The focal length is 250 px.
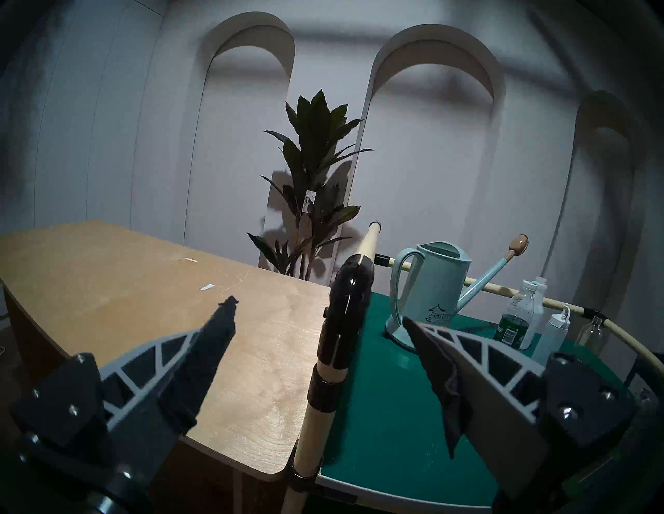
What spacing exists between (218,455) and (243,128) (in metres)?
1.968

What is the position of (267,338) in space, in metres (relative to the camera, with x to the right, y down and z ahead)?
(-0.117, 0.165, 0.489)

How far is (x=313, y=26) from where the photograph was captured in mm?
1380

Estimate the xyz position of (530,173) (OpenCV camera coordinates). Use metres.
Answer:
(1.183, -0.471, 1.294)

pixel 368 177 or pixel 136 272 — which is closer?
pixel 136 272

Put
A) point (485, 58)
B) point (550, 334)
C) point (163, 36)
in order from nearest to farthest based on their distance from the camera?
point (550, 334), point (485, 58), point (163, 36)

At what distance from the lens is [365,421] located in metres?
0.310

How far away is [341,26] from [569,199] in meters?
1.860

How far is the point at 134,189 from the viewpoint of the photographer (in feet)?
6.074

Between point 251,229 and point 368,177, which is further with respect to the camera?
point 251,229

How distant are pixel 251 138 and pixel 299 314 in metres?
1.602

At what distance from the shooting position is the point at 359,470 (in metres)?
0.242

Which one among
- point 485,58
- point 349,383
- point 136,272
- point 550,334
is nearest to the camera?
point 349,383

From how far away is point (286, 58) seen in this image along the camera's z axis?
161.4cm

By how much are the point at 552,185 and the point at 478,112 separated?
64.3 cm

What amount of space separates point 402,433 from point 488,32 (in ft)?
6.570

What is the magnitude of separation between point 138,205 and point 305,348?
2110 millimetres

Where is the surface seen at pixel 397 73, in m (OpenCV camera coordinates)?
(0.463, -1.192, 1.515)

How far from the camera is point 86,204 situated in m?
1.505

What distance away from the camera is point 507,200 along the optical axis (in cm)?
135.0

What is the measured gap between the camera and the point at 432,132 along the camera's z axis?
1539 millimetres

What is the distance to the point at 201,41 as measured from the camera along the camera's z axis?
4.999ft

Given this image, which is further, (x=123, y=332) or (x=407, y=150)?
(x=407, y=150)
